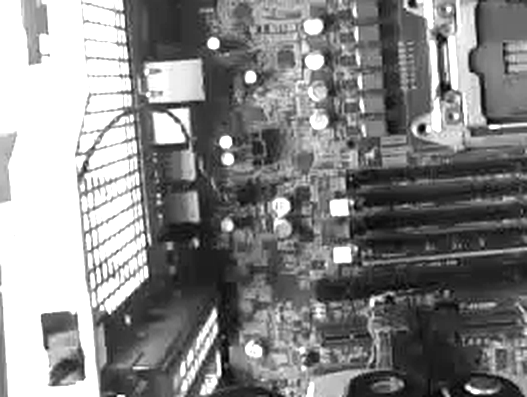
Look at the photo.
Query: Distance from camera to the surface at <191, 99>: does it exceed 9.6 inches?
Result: Yep.
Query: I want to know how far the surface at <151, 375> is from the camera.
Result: Approximately 10.3 inches.
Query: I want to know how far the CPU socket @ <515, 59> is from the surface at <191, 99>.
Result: Approximately 5.5 inches.
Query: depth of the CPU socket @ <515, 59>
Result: About 13.0 inches.
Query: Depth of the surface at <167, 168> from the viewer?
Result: 13.5 inches or so.
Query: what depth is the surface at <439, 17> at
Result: Depth: 13.1 inches.
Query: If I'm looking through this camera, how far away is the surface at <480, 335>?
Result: That's 13.8 inches.
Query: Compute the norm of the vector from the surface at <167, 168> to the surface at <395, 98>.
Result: It comes to 4.0 inches.
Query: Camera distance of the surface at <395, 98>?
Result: The depth is 13.5 inches.
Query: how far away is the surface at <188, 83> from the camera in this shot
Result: About 12.8 inches.
